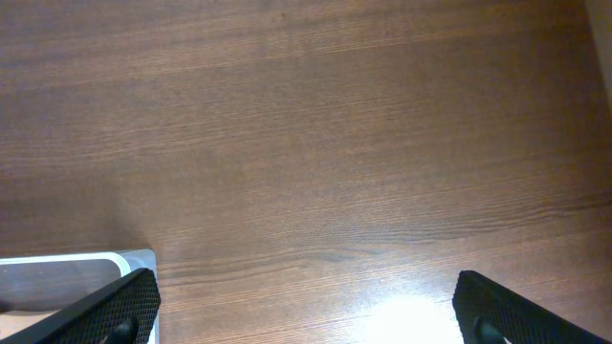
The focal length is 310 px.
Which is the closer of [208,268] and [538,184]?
[208,268]

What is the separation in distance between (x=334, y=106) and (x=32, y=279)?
427 mm

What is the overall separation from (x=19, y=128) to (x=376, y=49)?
47.3 cm

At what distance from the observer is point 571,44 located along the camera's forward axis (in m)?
0.459

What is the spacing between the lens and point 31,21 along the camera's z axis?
0.398m

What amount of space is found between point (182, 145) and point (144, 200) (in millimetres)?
82

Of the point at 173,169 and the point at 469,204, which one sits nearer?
the point at 173,169

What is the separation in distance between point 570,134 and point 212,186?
20.02 inches

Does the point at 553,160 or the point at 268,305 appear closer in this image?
the point at 268,305

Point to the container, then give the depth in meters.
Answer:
(87, 272), 0.371 meters

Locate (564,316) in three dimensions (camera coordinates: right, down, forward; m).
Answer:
(0.353, 0.197, 0.415)

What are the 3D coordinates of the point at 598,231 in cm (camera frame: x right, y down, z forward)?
(41.4, 8.5, 43.2)

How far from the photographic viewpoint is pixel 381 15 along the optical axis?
43.8cm

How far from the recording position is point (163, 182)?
0.390 metres

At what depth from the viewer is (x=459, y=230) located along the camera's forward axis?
41.4 cm

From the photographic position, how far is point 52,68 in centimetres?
39.4

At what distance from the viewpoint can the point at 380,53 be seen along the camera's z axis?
0.432 meters

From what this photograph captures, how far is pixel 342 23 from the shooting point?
1.417 ft
